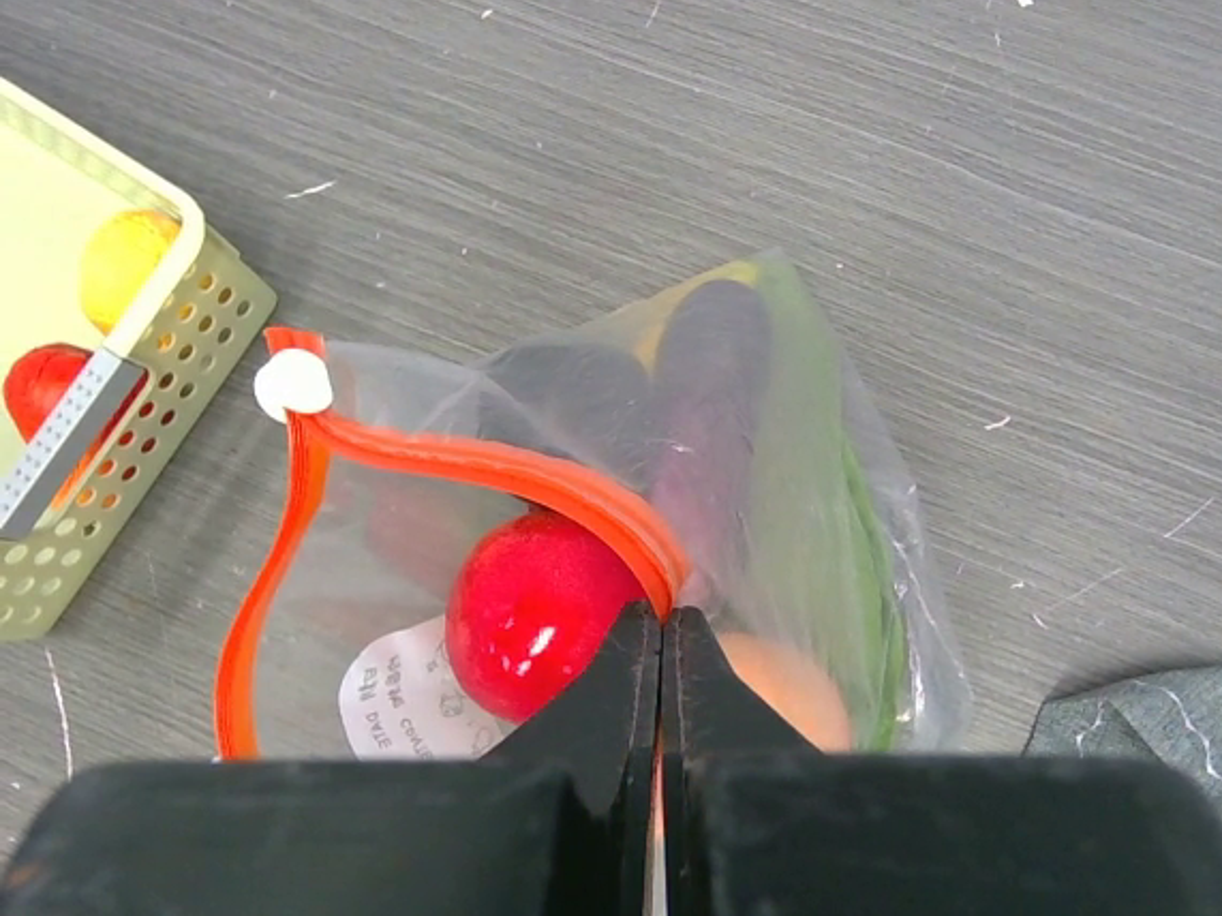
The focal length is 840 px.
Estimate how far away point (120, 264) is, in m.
0.340
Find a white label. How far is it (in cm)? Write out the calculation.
Location: (401, 703)
Edges: (351, 747), (455, 680)
Span in pixels = √((455 - 351)² + (747 - 680)²) = 124 px
Actual span ≈ 4.2 cm
Distance from the camera = focal length · actual span / span in pixels = 840 · 4.2 / 124 = 28.5 cm
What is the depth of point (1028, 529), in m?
0.371
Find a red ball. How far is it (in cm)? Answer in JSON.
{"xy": [540, 596], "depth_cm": 27.6}
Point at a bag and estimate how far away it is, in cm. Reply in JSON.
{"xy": [696, 435], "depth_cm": 37.6}
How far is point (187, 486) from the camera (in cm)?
38.8
